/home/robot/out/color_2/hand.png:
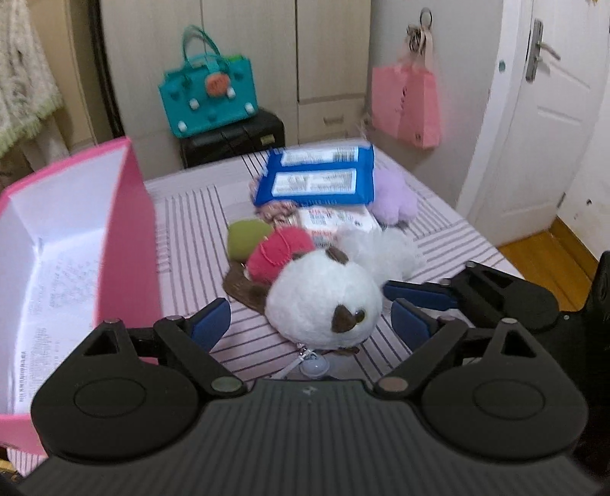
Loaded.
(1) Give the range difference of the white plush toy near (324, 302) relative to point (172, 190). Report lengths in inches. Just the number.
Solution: -8.1
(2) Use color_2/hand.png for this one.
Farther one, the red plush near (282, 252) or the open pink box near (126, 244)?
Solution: red plush
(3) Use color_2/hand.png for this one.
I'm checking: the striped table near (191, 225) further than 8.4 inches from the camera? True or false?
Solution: True.
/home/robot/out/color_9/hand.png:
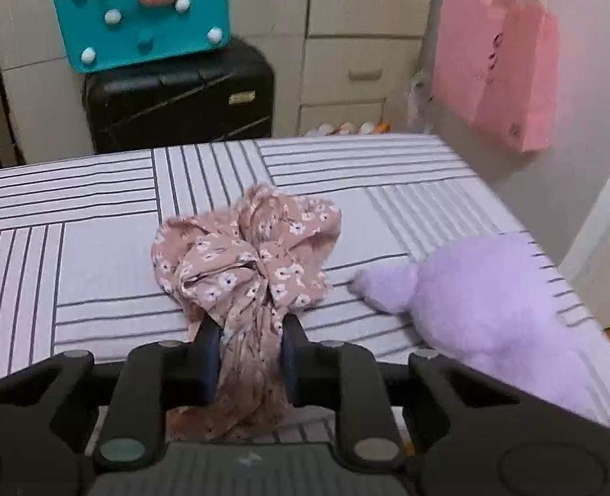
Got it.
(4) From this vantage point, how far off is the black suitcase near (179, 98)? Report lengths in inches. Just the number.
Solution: 27.2
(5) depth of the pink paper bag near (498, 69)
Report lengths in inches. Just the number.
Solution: 28.6
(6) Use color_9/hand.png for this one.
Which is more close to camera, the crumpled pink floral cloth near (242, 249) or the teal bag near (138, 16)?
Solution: crumpled pink floral cloth
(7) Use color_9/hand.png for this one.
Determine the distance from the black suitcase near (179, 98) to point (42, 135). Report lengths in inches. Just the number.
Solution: 16.1
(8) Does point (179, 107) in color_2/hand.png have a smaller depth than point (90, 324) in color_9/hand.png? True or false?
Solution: False.
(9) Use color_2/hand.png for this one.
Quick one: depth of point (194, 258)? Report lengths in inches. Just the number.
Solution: 11.0
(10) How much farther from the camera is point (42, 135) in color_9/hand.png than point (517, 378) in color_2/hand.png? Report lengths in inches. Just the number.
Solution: 30.9
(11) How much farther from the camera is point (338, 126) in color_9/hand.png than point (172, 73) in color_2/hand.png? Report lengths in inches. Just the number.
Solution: 16.1
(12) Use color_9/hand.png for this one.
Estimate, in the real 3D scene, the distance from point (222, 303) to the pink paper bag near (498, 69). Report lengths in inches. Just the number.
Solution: 31.3
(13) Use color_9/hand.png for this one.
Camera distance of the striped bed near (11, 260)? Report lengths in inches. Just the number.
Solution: 7.5
